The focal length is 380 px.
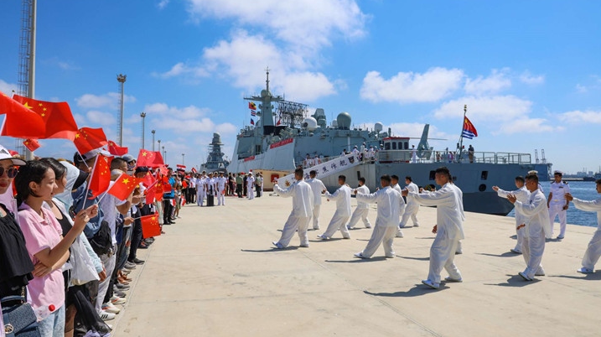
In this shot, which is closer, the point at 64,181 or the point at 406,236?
the point at 64,181

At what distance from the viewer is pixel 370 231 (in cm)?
1125

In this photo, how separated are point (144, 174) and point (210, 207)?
13.0 m

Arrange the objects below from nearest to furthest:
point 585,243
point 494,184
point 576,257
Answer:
point 576,257, point 585,243, point 494,184

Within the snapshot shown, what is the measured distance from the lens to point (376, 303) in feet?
15.5

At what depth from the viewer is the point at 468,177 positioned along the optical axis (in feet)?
76.9

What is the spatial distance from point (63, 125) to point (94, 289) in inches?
61.0

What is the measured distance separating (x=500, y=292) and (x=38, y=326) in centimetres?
526

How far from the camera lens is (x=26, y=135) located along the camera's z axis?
2572mm

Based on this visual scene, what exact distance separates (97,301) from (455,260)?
6017 millimetres

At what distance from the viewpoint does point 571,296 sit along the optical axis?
508cm

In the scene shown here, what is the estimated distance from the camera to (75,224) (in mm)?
2269

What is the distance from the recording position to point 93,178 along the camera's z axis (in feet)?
10.7

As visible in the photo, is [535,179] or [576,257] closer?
[535,179]

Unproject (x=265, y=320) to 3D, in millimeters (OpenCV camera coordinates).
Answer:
(-378, 1631, 4106)

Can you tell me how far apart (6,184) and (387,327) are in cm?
351

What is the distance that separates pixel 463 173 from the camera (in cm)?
2331

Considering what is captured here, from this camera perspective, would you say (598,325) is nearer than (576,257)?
Yes

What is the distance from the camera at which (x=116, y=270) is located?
4.96m

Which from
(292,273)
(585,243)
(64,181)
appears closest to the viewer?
(64,181)

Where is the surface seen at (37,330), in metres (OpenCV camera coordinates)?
(-1.46, 0.90, 2.11)

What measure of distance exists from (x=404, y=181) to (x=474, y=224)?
1138cm

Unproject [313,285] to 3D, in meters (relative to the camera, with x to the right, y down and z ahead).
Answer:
(0.18, 1.67, 5.47)
